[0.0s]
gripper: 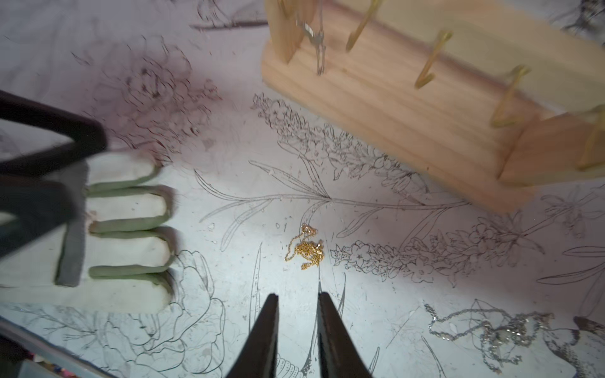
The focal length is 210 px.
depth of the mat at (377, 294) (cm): 18
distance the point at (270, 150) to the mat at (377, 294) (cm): 15
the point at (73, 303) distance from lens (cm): 21
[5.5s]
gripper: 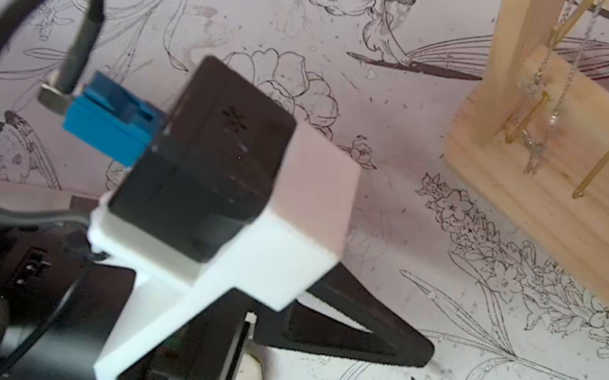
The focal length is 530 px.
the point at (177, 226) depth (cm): 12
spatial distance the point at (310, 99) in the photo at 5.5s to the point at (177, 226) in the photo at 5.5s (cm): 27
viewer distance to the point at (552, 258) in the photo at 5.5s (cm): 31
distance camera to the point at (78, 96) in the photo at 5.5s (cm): 12
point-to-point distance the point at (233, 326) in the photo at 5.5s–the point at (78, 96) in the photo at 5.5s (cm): 8
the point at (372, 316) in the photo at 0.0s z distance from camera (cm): 18
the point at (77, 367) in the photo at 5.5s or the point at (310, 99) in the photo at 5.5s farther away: point at (310, 99) in the photo at 5.5s
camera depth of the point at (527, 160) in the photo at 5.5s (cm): 32
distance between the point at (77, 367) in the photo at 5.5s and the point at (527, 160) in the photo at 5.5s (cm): 26
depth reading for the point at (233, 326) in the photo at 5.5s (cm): 17
